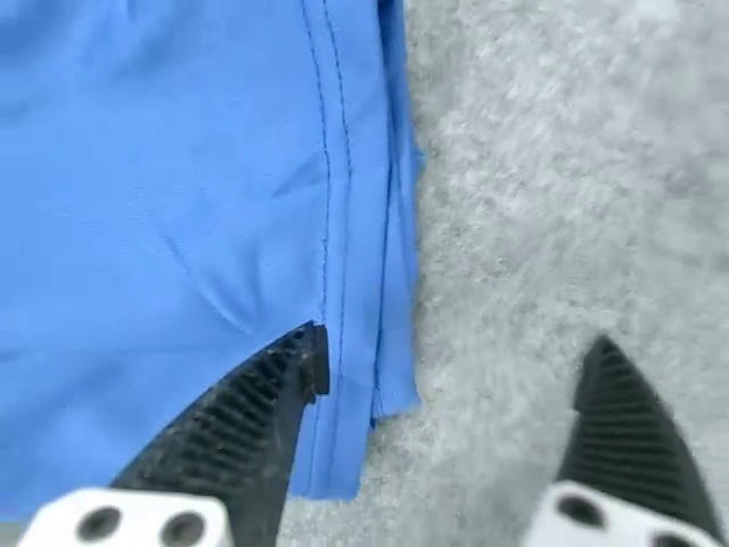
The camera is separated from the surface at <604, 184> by 16.2 centimetres.
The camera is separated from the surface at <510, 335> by 17.2 centimetres.
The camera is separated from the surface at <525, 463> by 18.2 centimetres.
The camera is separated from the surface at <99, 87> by 14.7 centimetres.
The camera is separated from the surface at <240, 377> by 10.8 centimetres.
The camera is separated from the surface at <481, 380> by 17.5 centimetres.
